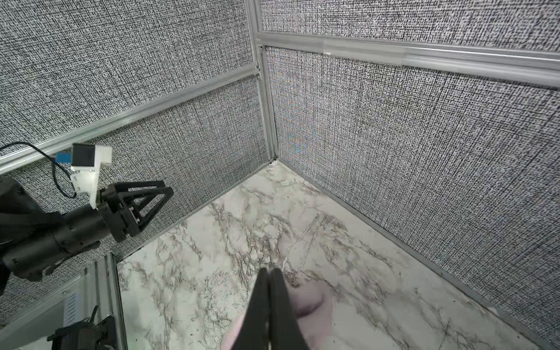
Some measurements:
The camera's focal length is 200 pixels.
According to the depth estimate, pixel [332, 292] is 50.9 cm from the camera.
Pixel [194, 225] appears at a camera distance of 72.4 cm.
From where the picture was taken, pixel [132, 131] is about 58.2 cm away.
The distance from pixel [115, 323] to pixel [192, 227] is 29.6 cm.
